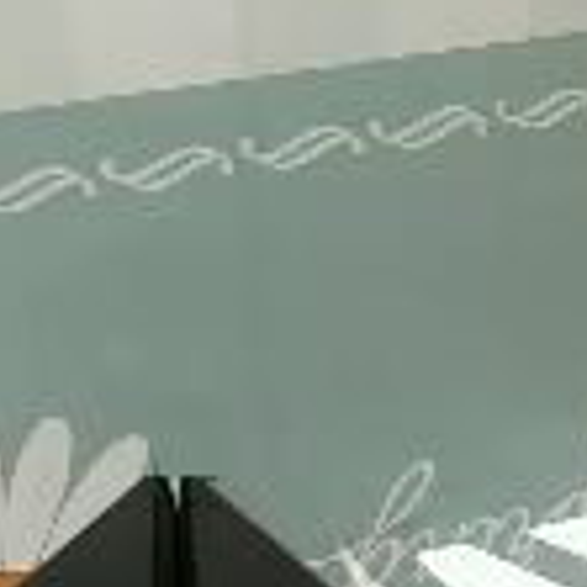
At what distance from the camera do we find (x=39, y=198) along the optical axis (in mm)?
293

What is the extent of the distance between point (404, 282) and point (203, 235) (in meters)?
0.06

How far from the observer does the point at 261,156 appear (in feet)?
1.02

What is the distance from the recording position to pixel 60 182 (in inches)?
11.56

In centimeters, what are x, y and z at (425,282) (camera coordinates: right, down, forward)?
(3.4, -0.3, 33.7)

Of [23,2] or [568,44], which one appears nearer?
[23,2]

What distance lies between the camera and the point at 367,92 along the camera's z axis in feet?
1.04

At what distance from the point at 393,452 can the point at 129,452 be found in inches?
2.93

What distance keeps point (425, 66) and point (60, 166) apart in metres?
0.10

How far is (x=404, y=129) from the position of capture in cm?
32.4

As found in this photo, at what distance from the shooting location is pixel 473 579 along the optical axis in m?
0.37

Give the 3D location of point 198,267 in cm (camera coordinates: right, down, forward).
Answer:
(-2.3, -0.7, 31.2)

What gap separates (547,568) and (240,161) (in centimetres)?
15.7

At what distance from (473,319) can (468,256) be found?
0.02 meters

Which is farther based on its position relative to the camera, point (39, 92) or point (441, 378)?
point (441, 378)

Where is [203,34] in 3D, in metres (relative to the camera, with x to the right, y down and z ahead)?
(-0.021, -0.061, 0.298)

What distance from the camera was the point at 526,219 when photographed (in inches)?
13.56

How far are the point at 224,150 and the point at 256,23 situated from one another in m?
0.03

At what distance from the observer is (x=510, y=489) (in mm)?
364

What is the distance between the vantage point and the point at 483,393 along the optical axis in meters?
0.35
